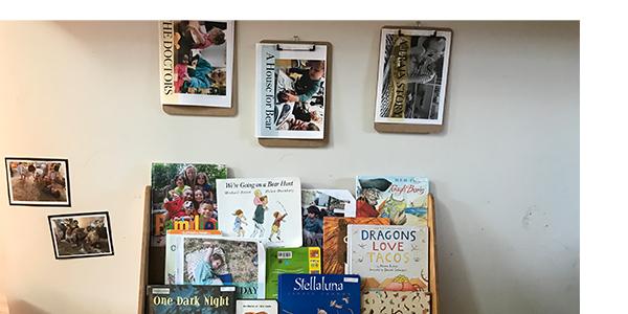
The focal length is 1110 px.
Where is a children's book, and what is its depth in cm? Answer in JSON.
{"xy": [216, 263], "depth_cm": 319.4}
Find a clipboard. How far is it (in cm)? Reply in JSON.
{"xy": [327, 98], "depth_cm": 322.4}
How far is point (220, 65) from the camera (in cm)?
320.2
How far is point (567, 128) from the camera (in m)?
3.269
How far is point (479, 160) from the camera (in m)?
3.269
